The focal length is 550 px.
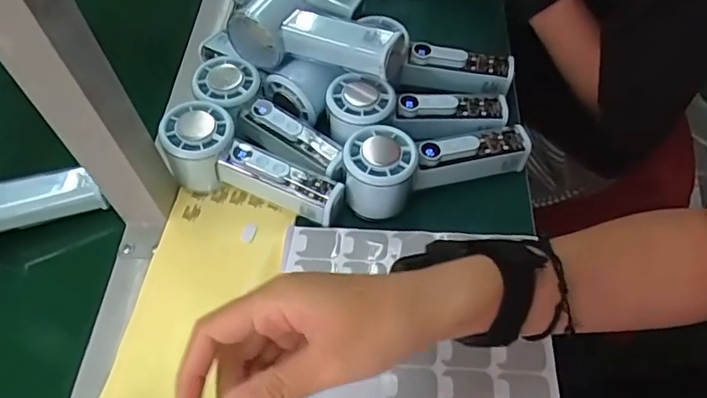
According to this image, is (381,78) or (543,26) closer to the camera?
(381,78)

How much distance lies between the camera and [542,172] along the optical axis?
0.717m

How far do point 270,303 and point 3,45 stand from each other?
8.36 inches

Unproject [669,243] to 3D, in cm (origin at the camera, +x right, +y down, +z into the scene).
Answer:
(19.1, 2.7, 33.0)

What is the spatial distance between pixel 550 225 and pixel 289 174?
0.530 metres

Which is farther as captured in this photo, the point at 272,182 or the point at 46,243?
the point at 46,243

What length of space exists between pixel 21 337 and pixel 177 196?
0.549 metres

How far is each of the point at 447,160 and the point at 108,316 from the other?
0.955 feet

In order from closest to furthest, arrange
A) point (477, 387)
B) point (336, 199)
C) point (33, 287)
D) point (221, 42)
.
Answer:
point (477, 387) → point (336, 199) → point (221, 42) → point (33, 287)

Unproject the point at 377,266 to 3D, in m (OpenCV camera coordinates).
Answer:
(0.019, 0.052, 0.423)

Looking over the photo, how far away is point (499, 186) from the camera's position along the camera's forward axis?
483 millimetres

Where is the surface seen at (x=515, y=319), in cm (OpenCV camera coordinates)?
(8.9, 6.6, 30.0)

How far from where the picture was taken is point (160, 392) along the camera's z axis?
41.7cm

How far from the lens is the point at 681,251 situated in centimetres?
33.0

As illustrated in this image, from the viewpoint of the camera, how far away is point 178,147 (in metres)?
0.430

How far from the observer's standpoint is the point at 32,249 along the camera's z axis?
482mm

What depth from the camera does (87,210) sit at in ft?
1.536

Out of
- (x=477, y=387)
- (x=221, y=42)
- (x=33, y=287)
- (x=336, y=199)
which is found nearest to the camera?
(x=477, y=387)

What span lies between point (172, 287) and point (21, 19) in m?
0.232

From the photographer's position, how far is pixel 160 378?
0.423 m

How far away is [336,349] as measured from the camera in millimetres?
259

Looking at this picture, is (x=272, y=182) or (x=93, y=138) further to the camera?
(x=272, y=182)

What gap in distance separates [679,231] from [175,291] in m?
0.371
